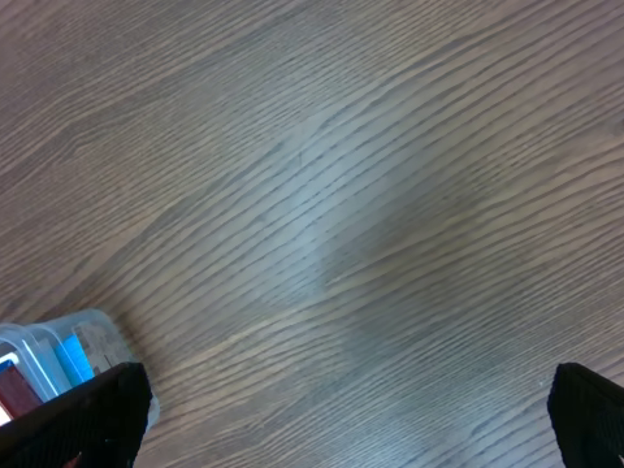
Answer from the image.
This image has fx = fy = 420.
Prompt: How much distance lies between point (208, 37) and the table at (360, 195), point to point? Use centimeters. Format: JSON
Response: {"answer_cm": 17.9}

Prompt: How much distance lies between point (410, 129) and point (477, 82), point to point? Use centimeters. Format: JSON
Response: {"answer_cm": 6.5}

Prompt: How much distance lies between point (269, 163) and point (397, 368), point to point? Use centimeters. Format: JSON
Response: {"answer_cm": 20.1}

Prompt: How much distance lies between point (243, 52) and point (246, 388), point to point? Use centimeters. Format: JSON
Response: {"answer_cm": 28.0}

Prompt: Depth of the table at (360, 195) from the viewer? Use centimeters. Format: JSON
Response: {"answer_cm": 34.3}

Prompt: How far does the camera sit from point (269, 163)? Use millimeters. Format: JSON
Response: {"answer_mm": 350}

